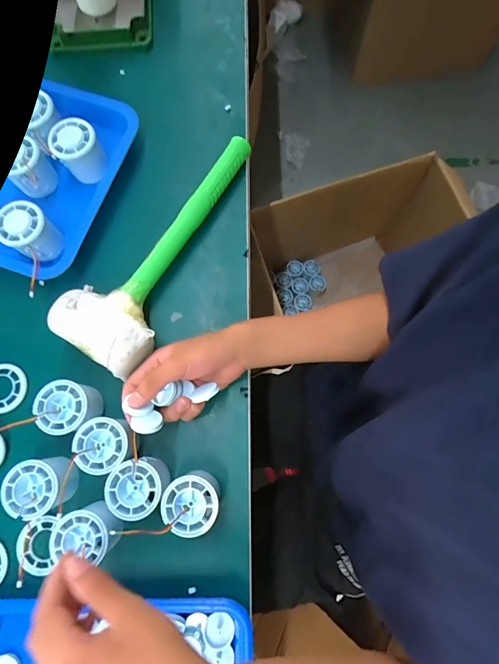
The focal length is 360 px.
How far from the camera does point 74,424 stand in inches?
14.53

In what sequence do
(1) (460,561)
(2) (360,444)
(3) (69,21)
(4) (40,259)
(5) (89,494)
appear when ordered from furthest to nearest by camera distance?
(3) (69,21)
(4) (40,259)
(5) (89,494)
(2) (360,444)
(1) (460,561)

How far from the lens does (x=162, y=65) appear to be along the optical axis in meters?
0.53

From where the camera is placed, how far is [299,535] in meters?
0.54

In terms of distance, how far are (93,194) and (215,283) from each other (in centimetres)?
21.1

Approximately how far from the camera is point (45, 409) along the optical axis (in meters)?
0.37

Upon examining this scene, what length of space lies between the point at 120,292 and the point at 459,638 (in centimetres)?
41.8

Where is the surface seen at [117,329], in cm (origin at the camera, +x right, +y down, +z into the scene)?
(-14.4, -0.2, 38.8)

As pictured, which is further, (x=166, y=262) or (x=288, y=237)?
(x=288, y=237)

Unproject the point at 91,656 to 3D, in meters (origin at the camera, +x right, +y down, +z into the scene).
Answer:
(-0.102, 0.210, 0.231)

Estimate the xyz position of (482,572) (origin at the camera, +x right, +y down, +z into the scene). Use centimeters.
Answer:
(14.4, 14.8, 22.0)

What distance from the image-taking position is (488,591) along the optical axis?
216mm

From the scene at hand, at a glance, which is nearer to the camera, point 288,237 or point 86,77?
point 86,77

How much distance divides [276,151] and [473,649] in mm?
1306

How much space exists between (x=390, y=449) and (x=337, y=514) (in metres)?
0.21

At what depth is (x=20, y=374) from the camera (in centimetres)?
42.8

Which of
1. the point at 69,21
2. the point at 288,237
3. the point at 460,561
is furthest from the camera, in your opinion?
the point at 288,237

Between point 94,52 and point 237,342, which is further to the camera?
point 94,52

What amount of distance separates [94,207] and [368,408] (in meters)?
0.42

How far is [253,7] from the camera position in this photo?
36.13 inches

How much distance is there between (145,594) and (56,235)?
1.403 feet

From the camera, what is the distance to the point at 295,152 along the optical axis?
4.264 feet

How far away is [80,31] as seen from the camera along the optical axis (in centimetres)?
50.5
